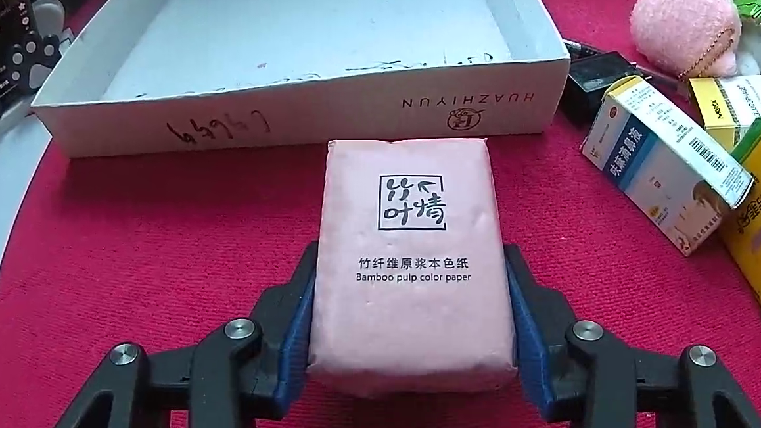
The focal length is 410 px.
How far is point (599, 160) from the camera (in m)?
0.160
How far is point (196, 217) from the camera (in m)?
0.146
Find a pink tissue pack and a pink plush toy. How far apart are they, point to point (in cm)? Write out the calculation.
Pink tissue pack: pixel (410, 281), depth: about 9.4 cm
Pink plush toy: pixel (684, 23), depth: about 17.9 cm
Offset across the image: about 18.5 cm
Depth offset = 17.9 - 9.4 = 8.5 cm
Straight-line distance = sqrt(offset across the image^2 + depth offset^2) = sqrt(18.5^2 + 8.5^2) = 20.4 cm
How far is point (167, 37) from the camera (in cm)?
22.8
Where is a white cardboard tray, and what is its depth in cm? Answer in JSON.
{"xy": [260, 29], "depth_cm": 22.8}
